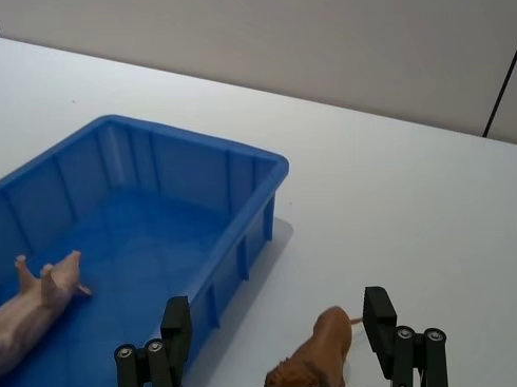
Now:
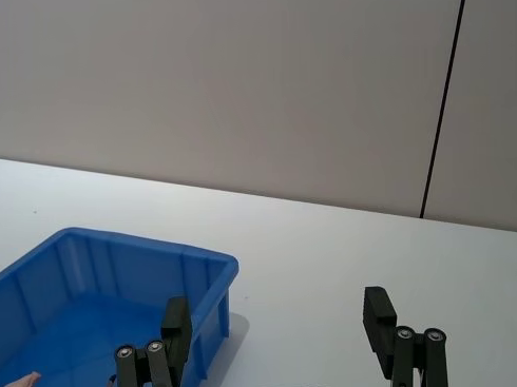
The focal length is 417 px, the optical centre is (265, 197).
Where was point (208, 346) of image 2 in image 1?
[252, 247]
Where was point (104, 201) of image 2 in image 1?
[144, 95]
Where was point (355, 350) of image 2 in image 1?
[402, 266]
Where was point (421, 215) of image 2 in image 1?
[485, 134]
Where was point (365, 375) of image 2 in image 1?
[412, 292]
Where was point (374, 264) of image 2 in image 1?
[428, 181]
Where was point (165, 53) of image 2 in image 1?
out of view
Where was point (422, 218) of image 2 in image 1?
[485, 137]
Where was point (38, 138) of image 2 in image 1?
[74, 23]
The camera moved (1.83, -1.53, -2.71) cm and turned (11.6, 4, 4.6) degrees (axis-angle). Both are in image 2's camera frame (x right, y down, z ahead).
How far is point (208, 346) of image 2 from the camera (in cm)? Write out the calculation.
Match in image 1: (252, 247)
Lens distortion: small
Corrected for the turn = (252, 247) rotated by (-11.6, -4, -4.6) degrees = (229, 339)
Parallax in x = 229 - 208 = 21 px
Pixels from centre = 229 - 265 = -36 px
Depth = (focal length * move right - pixels from centre * move ahead) / parallax = (417 * 1.83 - (-36) * (-2.71)) / 21 = (763.11 - 97.56) / 21 = 665.55 / 21 = 31.7 cm
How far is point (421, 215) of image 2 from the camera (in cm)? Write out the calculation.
Match in image 1: (485, 134)
Lens distortion: small
Corrected for the turn = (485, 134) rotated by (-11.6, -4, -4.6) degrees = (444, 204)
Parallax in x = 444 - 421 = 23 px
Pixels from centre = 444 - 265 = 179 px
Depth = (focal length * move right - pixels from centre * move ahead) / parallax = (417 * 1.83 - 179 * (-2.71)) / 23 = (763.11 - (-485.09)) / 23 = 1248.2 / 23 = 54.3 cm
